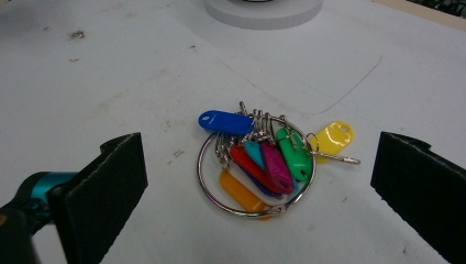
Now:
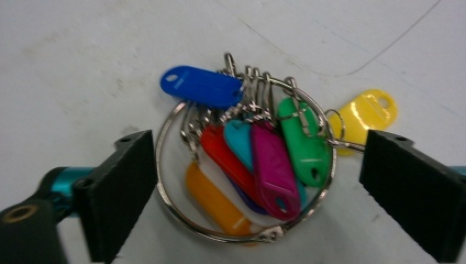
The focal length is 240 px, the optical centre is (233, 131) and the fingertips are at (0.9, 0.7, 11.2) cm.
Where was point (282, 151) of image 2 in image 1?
[281, 159]
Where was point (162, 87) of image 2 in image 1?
[199, 124]
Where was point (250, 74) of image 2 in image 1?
[256, 114]
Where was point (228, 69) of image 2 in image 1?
[242, 111]
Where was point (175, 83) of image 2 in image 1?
[208, 121]
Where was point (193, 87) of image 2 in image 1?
[221, 123]
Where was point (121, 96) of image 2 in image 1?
[170, 131]
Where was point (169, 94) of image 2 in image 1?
[205, 128]
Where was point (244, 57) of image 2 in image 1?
[251, 104]
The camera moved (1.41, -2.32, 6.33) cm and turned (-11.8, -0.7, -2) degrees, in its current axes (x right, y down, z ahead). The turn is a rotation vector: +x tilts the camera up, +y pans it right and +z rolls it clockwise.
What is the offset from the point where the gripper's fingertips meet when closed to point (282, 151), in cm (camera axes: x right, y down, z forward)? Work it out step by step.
Same point in image 1: (281, 159)
Lens distortion: small
With the camera's turn undone = (281, 159) rotated by (11.8, 0.7, 2) degrees = (284, 111)
Shift in y = 111 - 151 = -40 px
Pixels from centre = 111 - 131 = -20 px
Depth = (focal length × move down - pixels from centre × move ahead) / shift = (240 × (-2.32) - (-20) × 6.33) / (-40) = (-556.8 - (-126.6)) / (-40) = -430.2 / (-40) = 10.8 cm
Right of the camera = (x - centre x) × depth / focal length = (282 - 233) × 10.8 / 240 = 2.2 cm
Down from the camera = (y - centre y) × depth / focal length = (151 - 131) × 10.8 / 240 = 0.9 cm
Offset = (right, down, depth) - fingertips = (2.2, 0.9, 10.8) - (0.9, 0.7, 11.2) = (1.3, 0.2, -0.4) cm
Between the fingers? yes
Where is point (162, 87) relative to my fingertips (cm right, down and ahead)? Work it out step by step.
Same point in image 1: (199, 124)
Lens distortion: small
With the camera's turn undone = (199, 124) rotated by (11.8, 0.7, 2) degrees = (202, 72)
Shift in x = 202 - 162 = 40 px
Pixels from centre = 202 - 233 = -31 px
Depth = (focal length × move right - pixels from centre × move ahead) / shift = (240 × 1.41 - (-31) × 6.33) / 40 = (338.4 - (-196.23)) / 40 = 534.63 / 40 = 13.4 cm
Right of the camera = (x - centre x) × depth / focal length = (162 - 233) × 13.4 / 240 = -4.0 cm
Down from the camera = (y - centre y) × depth / focal length = (87 - 131) × 13.4 / 240 = -2.5 cm
Offset = (right, down, depth) - fingertips = (-4.0, -2.5, 13.4) - (0.9, 0.7, 11.2) = (-4.9, -3.2, 2.2) cm
Between the fingers? no
